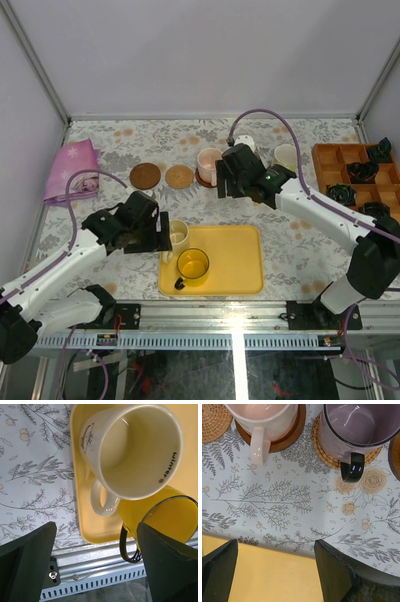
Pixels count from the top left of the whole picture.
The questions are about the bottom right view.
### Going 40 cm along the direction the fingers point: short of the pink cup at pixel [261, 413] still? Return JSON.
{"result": false}

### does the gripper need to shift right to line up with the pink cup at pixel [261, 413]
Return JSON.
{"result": false}

